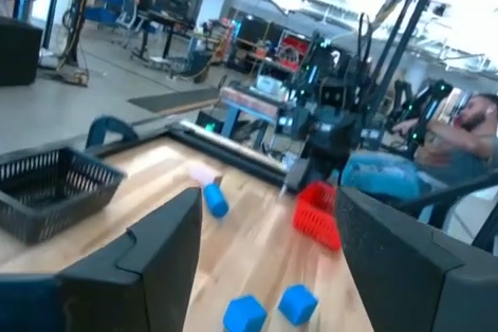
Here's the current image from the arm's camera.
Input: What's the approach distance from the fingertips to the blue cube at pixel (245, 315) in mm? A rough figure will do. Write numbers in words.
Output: One hundred sixty-eight millimetres
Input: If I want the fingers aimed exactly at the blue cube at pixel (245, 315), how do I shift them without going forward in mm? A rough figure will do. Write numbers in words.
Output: Left: seven millimetres and down: two hundred twenty-four millimetres
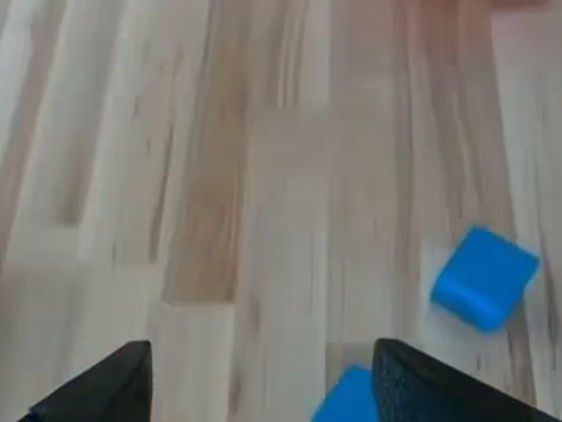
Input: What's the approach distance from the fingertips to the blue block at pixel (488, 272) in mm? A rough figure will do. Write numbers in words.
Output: One hundred nineteen millimetres
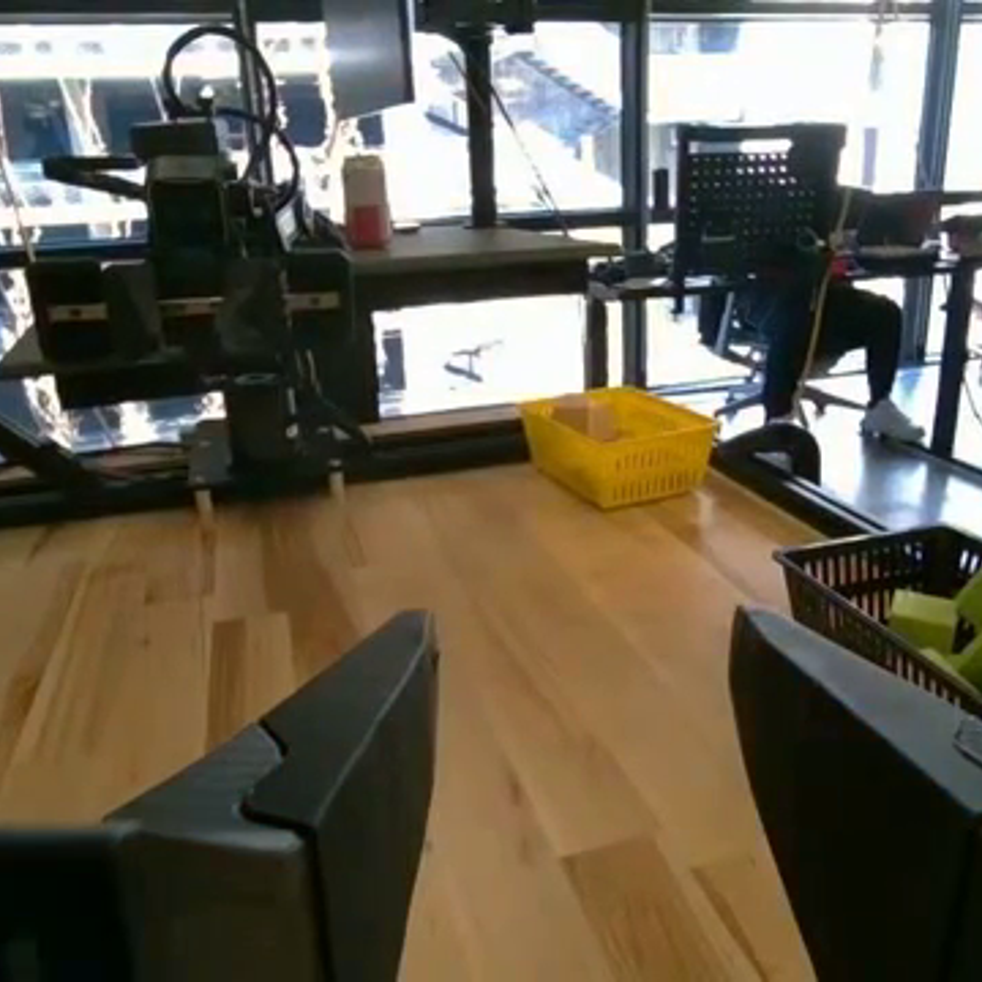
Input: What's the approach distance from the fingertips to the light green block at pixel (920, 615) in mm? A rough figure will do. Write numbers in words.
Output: Two hundred ninety-one millimetres
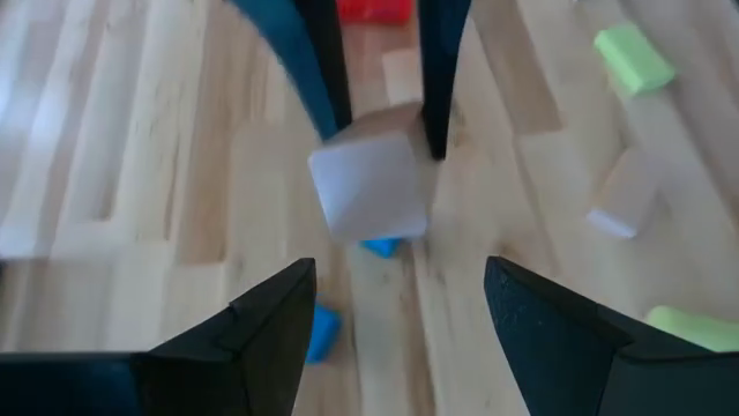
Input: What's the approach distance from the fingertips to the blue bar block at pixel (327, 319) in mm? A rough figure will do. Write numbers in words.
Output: Eighty-seven millimetres
